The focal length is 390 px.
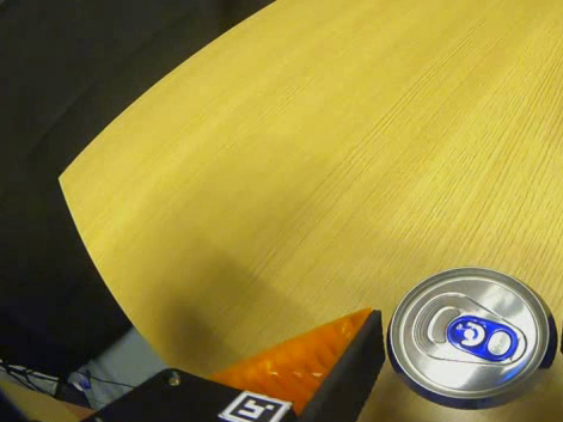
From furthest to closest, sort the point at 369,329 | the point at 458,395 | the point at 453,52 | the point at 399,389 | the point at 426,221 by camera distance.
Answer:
the point at 453,52, the point at 426,221, the point at 399,389, the point at 369,329, the point at 458,395

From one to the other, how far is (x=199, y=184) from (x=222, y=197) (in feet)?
0.125

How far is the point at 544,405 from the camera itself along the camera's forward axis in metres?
0.142

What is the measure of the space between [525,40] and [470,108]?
13.2 cm

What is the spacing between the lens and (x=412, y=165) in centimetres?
26.0

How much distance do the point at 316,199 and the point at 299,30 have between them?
30.0cm

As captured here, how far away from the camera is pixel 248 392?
9.7 centimetres

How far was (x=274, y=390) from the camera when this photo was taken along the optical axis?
105 mm

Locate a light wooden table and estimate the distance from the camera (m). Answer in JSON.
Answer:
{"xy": [420, 120], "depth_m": 0.280}

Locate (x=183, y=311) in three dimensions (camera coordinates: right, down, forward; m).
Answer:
(-0.084, 0.086, 0.282)

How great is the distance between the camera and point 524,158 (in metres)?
0.221

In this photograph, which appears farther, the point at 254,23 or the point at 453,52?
the point at 254,23

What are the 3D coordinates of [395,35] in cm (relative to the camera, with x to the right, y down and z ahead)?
(11.1, -21.8, 36.4)

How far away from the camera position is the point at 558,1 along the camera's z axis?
0.986 feet

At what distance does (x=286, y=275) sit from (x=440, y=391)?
15.3cm

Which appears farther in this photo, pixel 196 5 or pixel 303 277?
pixel 196 5

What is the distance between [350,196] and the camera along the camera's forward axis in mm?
269

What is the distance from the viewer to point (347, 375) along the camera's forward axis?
0.115 metres
